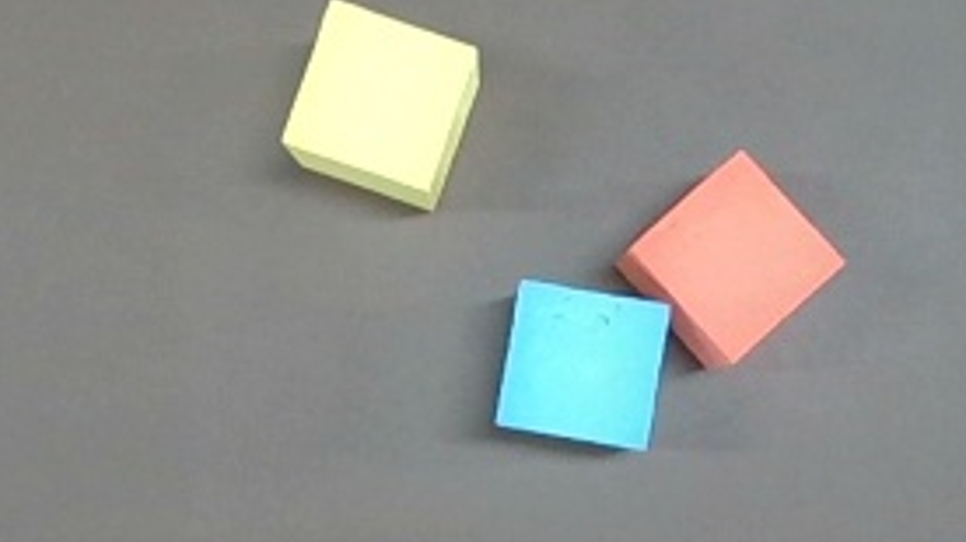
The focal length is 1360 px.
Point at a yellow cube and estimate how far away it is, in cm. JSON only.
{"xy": [386, 89], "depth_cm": 53.4}
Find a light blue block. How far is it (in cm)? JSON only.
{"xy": [582, 368], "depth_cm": 53.7}
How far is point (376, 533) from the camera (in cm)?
60.2
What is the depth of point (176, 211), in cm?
59.9
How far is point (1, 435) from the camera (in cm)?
60.7
